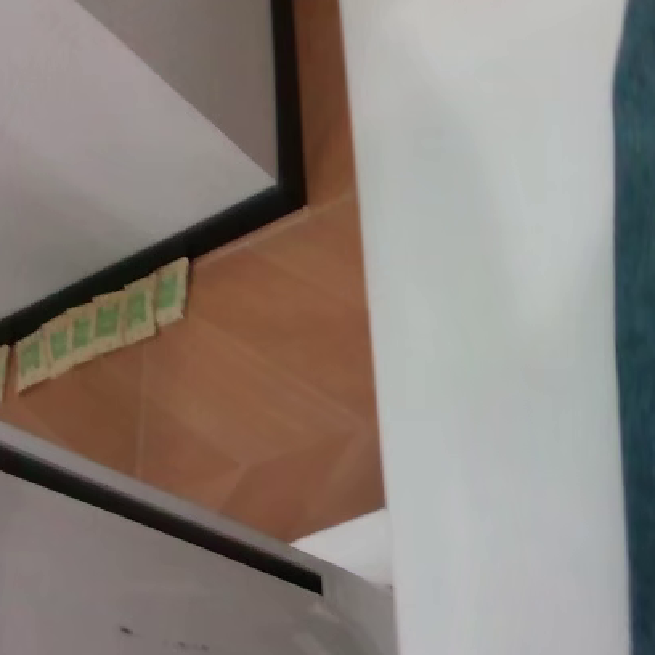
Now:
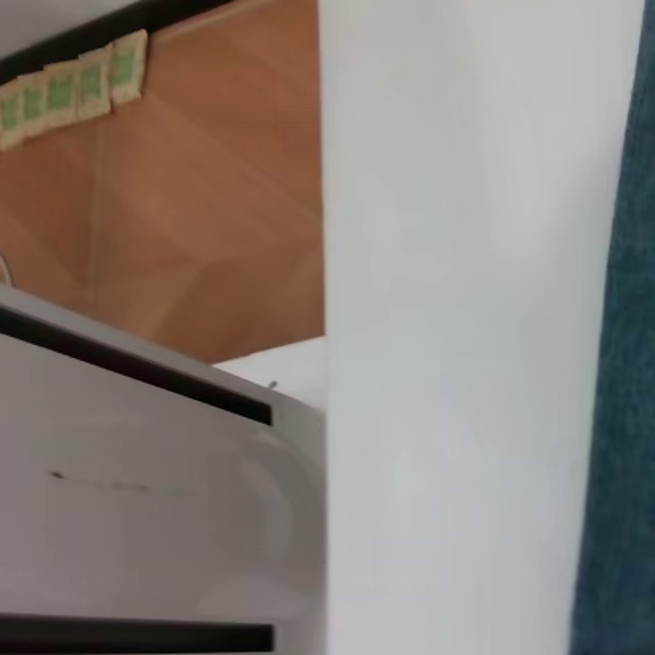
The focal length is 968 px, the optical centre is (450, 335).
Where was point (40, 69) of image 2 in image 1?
[89, 301]
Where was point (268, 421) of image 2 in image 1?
[319, 590]
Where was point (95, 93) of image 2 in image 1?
[140, 318]
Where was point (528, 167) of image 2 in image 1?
[539, 268]
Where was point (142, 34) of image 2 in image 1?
[183, 261]
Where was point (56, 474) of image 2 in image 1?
[125, 629]
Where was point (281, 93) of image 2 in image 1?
[313, 300]
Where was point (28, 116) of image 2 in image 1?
[77, 345]
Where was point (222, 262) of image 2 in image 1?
[263, 462]
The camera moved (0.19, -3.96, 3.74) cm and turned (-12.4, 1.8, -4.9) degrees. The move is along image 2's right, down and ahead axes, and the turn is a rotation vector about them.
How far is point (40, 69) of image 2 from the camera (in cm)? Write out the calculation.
Same point in image 1: (89, 301)
Lens distortion: small
With the camera's turn undone = (89, 301) rotated by (12.4, -1.8, 4.9) degrees = (54, 50)
Shift in y = 50 - 69 = -19 px
Pixels from centre = 50 - 335 = -285 px
Depth = (focal length * move down - pixels from centre * move ahead) / shift = (968 * (-3.96) - (-285) * 3.74) / (-19) = (-3833.28 - (-1065.9)) / (-19) = -2767.38 / (-19) = 145.7 cm
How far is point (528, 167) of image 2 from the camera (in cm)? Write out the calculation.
Same point in image 1: (539, 268)
Lens distortion: small
With the camera's turn undone = (539, 268) rotated by (12.4, -1.8, 4.9) degrees = (526, 59)
Shift in y = 59 - 167 = -108 px
Pixels from centre = 59 - 335 = -276 px
Depth = (focal length * move down - pixels from centre * move ahead) / shift = (968 * (-3.96) - (-276) * 3.74) / (-108) = (-3833.28 - (-1032.24)) / (-108) = -2801.04 / (-108) = 25.9 cm
